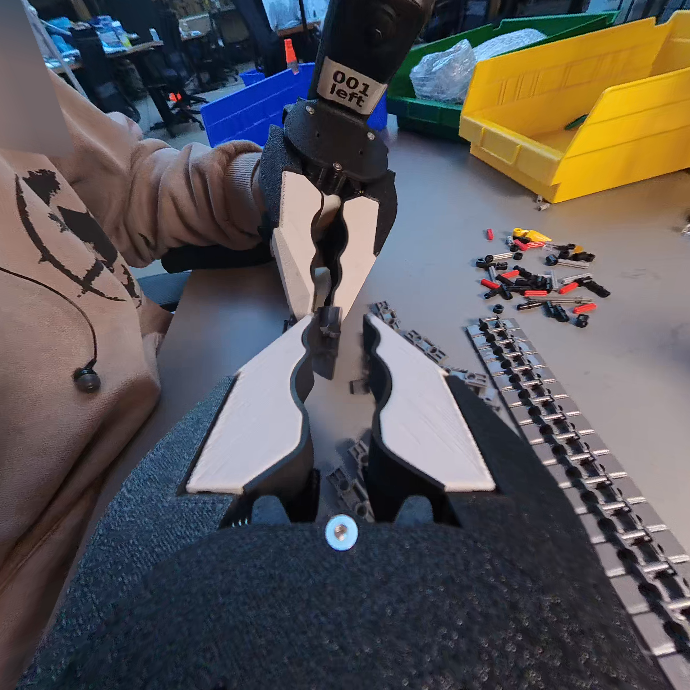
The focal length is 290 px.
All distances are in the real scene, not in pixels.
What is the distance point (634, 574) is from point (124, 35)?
521.8 centimetres

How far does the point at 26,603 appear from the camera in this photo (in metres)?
0.156

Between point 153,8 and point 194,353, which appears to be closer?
point 194,353

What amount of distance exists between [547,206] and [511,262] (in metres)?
0.105

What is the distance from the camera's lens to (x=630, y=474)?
155 mm

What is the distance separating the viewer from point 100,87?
2609mm

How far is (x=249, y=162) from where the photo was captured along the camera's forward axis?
0.266 meters

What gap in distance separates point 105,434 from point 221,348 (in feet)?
0.329

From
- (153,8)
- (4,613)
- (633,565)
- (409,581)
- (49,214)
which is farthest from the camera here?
(153,8)

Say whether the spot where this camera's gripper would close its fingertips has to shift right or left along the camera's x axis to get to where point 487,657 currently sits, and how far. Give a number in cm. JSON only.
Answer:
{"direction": "right", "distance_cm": 1.9}

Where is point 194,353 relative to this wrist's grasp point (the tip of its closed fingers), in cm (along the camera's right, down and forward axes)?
(-13.5, 2.2, 10.8)

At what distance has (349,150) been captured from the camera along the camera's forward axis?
0.631ft

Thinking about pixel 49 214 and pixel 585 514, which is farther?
pixel 49 214

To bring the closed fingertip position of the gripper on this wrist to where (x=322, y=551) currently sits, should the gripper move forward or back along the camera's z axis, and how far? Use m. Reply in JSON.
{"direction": "back", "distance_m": 0.103}

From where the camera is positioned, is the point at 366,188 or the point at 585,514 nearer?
the point at 585,514

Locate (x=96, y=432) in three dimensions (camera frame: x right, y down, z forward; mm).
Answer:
(-171, 60, 199)

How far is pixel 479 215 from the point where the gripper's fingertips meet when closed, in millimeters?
274

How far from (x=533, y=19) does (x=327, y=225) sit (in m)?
0.691

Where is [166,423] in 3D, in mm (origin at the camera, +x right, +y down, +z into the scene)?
(-134, 59, 218)

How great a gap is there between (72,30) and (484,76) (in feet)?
12.101

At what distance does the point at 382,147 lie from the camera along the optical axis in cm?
20.3

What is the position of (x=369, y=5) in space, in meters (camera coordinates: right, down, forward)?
(0.011, -0.156, 0.133)

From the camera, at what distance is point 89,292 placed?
0.720 feet

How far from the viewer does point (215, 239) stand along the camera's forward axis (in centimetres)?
32.5

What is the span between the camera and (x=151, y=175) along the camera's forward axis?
11.76 inches

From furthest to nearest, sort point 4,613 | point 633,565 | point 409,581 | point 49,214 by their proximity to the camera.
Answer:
1. point 49,214
2. point 4,613
3. point 633,565
4. point 409,581

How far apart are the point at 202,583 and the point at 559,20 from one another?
847 mm
